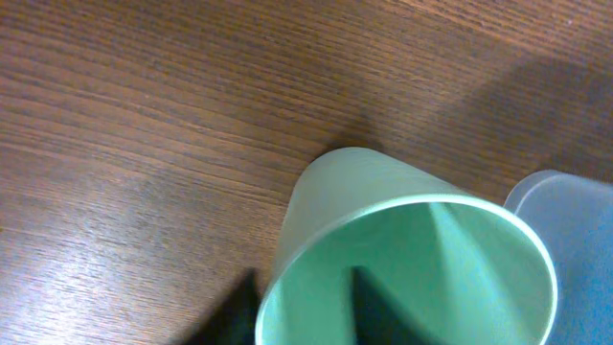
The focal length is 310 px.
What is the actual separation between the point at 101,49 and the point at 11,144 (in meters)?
0.06

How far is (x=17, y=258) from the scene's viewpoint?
16.2 cm

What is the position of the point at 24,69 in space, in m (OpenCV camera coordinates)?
(-0.122, -0.045, 0.133)

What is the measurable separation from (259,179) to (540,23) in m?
0.15

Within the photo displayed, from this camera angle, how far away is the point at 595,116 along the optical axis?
0.15 metres

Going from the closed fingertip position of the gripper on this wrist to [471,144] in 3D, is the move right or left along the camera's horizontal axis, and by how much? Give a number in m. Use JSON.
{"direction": "right", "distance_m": 0.082}

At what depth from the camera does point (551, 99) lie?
147 mm

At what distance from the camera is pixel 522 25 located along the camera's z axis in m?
0.14

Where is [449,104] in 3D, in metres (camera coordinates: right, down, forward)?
(0.067, -0.032, 0.146)

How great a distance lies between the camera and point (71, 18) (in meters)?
0.13

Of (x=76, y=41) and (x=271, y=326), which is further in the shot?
(x=76, y=41)

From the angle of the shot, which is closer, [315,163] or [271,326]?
[271,326]

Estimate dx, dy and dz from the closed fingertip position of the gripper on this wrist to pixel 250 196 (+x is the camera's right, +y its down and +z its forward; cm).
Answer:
(-2.8, -2.2, 6.1)

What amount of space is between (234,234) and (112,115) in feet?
0.26

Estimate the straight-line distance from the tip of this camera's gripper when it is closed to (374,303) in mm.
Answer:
31

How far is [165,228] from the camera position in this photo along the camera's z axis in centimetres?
16.0

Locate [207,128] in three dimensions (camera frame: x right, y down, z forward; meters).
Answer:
(-0.047, -0.021, 0.144)

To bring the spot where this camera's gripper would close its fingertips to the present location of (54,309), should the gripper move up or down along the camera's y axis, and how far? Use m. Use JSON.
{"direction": "down", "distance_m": 0.042}

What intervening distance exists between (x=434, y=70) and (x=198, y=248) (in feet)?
0.48

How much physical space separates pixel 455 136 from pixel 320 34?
0.08 meters

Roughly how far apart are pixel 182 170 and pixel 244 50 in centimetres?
6.4

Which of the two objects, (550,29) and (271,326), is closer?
(271,326)

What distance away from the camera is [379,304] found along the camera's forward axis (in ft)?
0.23

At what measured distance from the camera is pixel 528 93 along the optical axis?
14.5 cm

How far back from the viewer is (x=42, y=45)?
130 millimetres
